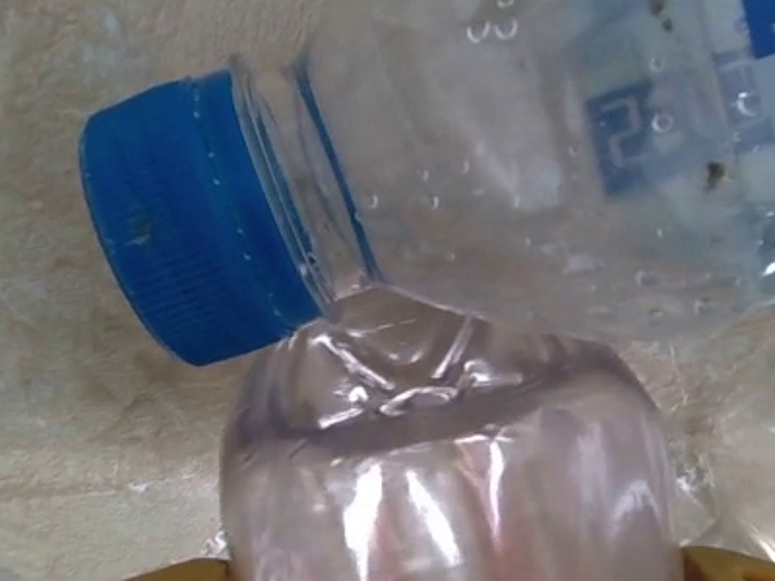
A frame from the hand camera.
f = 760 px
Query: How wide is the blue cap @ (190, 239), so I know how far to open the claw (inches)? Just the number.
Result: 0.7
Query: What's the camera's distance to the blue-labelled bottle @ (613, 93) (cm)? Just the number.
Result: 6.9
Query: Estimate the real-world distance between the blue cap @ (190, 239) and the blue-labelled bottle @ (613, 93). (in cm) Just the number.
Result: 4.3
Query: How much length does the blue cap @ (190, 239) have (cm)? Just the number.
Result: 2.9
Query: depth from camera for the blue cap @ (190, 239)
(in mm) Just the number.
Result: 76
